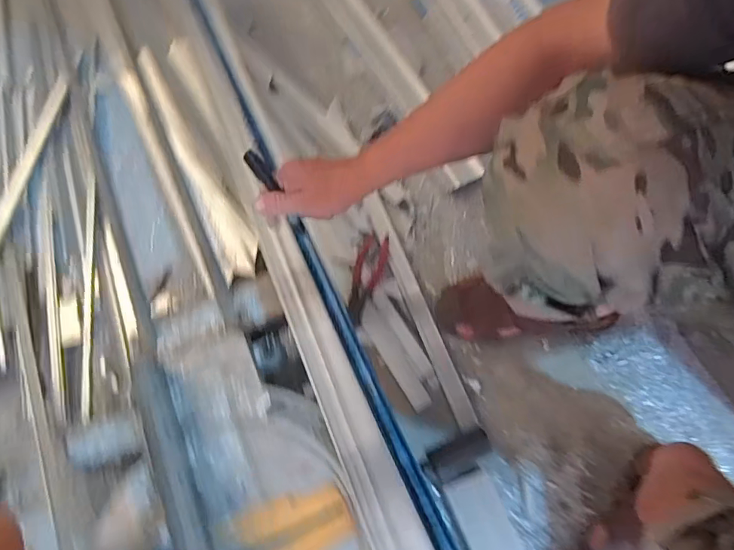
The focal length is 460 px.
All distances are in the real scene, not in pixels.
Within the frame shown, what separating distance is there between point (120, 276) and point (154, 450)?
0.331 meters

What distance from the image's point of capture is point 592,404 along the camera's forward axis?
0.654m

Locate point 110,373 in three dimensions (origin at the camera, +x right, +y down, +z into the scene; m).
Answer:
(-0.391, 0.150, 0.697)

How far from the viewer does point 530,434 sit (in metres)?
0.644

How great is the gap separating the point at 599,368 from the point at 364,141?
537 mm

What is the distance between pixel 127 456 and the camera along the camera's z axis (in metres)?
0.576

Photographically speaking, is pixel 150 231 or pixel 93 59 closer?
pixel 150 231

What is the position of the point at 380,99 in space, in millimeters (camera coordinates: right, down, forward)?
(25, -335, 875)

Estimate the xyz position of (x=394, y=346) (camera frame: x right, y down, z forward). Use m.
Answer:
(0.042, 0.108, 0.692)

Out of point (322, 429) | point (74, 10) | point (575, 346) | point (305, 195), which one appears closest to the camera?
point (305, 195)

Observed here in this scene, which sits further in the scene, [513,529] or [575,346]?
[575,346]

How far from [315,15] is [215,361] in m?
0.758

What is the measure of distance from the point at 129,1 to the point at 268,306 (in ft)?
2.891

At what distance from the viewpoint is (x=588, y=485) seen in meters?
0.619

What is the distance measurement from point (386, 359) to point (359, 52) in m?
0.618

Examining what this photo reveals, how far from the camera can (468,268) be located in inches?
29.05

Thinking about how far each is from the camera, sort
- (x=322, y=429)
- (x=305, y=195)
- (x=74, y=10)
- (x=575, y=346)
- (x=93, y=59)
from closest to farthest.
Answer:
(x=305, y=195) → (x=322, y=429) → (x=575, y=346) → (x=93, y=59) → (x=74, y=10)

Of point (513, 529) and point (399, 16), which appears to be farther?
point (399, 16)

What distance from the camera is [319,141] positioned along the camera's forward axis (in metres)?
0.839

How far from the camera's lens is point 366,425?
0.547m

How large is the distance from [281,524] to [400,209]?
51.2cm

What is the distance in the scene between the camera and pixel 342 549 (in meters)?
0.486

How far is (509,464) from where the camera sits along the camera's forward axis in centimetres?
63.4
